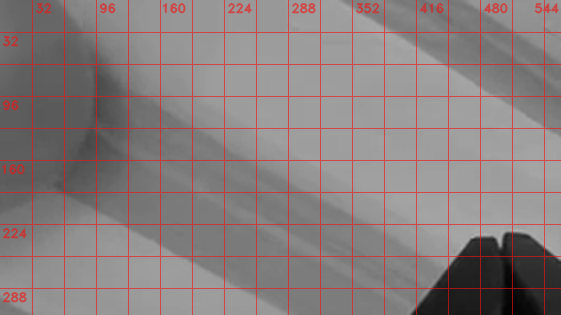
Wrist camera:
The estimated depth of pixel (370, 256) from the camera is 21.2 centimeters.
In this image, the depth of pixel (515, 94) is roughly 20.3 centimeters.
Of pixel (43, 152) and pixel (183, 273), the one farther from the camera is pixel (183, 273).
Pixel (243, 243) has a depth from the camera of 21.5 centimeters.
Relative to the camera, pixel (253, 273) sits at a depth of 21.5 centimeters.
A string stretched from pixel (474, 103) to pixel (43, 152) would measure 11.7 centimeters.
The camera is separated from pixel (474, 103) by 20.4 centimeters.
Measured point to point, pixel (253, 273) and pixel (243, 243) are 1.0 centimeters apart.
